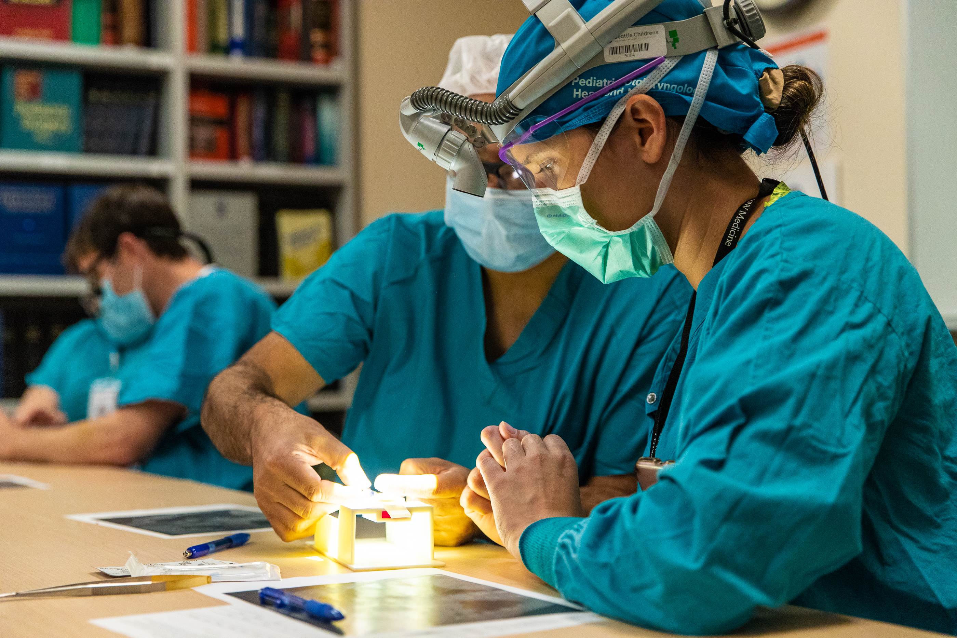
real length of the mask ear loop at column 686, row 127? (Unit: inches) 6.1
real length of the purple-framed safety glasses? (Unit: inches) 6.8
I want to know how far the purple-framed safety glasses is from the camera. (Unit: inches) 47.2
